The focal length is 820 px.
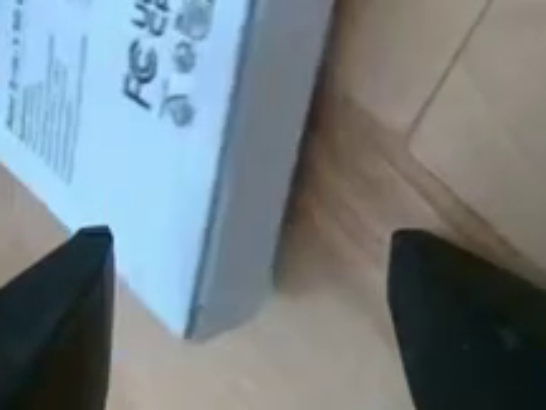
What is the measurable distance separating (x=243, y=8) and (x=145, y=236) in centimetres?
4.0

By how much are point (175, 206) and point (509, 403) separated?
55mm

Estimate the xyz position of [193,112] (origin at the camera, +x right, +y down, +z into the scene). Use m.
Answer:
(-0.011, -0.013, 0.112)

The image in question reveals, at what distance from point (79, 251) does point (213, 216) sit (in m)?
0.024

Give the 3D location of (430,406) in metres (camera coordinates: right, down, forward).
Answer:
(0.018, 0.023, 0.100)

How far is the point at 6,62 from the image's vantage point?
0.481 feet

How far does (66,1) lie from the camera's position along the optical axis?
12.9 cm

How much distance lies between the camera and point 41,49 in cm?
13.7

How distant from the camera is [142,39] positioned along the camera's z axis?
0.117 meters

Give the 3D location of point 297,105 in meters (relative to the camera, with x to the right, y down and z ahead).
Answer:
(0.003, -0.014, 0.114)

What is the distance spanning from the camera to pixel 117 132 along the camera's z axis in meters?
0.125

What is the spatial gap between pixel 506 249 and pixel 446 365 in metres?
0.017

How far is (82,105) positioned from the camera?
0.429ft

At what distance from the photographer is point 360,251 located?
0.121 metres

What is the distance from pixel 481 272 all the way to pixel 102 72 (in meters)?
0.064

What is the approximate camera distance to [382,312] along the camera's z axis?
4.74 inches

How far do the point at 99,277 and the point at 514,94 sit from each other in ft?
0.167

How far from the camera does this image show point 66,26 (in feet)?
0.428
